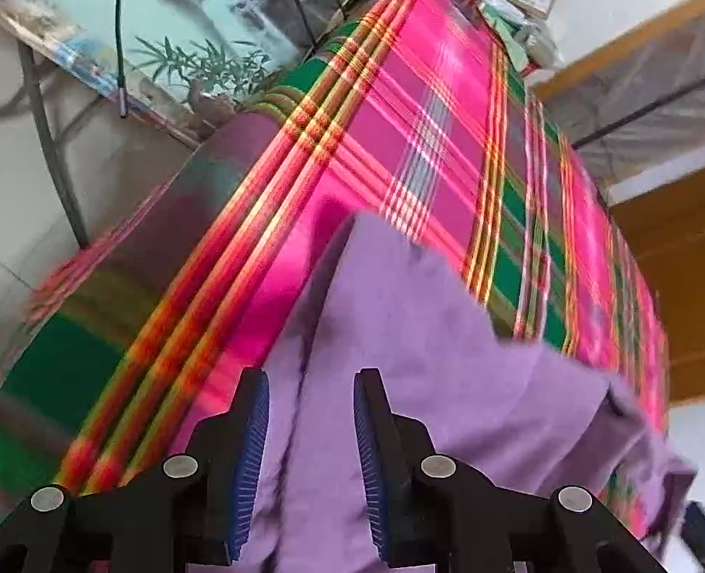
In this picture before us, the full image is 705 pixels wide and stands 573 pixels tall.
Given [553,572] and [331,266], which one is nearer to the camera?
[553,572]

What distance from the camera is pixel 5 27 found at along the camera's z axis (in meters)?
0.236

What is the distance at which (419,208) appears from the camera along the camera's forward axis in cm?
26.9

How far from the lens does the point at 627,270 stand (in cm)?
58.4

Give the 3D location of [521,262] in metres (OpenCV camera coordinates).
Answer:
(0.135, -0.018, 0.339)

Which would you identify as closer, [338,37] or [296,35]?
[338,37]

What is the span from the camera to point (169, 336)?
6.08 inches

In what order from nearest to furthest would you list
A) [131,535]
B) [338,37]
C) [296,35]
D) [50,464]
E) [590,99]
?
[131,535], [50,464], [338,37], [296,35], [590,99]

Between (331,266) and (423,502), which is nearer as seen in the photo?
(423,502)

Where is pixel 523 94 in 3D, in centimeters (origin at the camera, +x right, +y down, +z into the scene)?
(20.9, -22.6, 47.6)

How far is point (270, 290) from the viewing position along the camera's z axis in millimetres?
188

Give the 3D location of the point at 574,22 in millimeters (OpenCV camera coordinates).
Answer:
(672, -759, 1035)

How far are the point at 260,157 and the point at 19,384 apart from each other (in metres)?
0.143

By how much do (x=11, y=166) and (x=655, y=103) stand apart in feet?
6.720

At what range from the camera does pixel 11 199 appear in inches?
25.84

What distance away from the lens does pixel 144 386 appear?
0.471 ft

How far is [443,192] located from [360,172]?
2.93 inches

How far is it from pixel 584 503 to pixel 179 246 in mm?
157

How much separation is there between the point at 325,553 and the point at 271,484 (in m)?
0.041

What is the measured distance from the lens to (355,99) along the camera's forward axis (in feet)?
0.838

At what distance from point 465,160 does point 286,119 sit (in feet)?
0.524

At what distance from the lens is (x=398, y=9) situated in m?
0.339

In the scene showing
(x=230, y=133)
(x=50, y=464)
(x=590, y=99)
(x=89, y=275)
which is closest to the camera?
(x=50, y=464)
